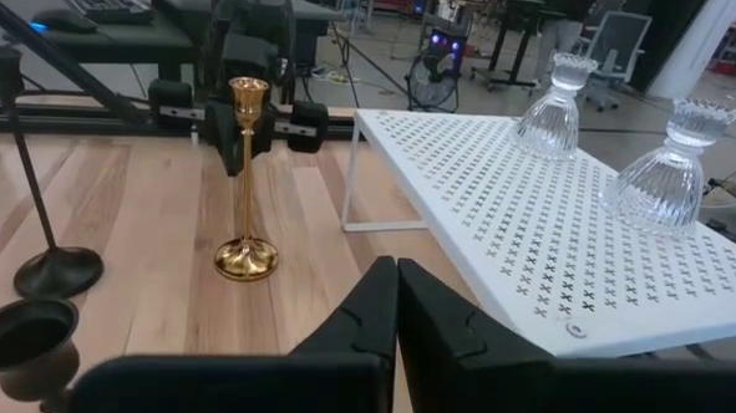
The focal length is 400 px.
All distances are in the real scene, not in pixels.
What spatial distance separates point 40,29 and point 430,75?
312.9 centimetres

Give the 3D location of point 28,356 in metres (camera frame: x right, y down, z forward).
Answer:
(-0.127, 0.056, 0.148)

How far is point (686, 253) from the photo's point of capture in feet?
0.922

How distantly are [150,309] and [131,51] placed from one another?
769mm

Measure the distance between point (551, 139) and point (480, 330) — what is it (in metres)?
0.375

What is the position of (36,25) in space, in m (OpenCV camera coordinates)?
(-0.687, -0.376, 0.816)

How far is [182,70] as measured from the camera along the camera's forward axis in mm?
965

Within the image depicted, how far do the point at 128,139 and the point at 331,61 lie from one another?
3.287 metres

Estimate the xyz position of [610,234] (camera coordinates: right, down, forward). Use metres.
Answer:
(0.171, 0.020, 0.288)

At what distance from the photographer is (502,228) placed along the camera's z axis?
0.894 feet

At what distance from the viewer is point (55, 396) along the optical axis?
5.84 inches

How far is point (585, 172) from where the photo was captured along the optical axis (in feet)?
1.249

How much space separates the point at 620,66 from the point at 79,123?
507.5 centimetres

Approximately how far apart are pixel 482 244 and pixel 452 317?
0.192 metres

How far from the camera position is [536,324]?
0.653 ft

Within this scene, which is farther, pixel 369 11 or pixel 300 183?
pixel 369 11

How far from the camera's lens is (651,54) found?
485.1 cm

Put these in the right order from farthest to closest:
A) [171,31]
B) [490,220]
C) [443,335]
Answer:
[171,31], [490,220], [443,335]

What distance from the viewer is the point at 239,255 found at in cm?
41.7

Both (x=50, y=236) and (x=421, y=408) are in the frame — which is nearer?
(x=421, y=408)

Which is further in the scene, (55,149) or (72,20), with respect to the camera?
(72,20)

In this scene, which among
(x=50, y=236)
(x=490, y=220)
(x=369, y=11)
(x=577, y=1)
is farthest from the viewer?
(x=369, y=11)

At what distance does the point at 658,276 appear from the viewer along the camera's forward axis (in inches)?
9.91
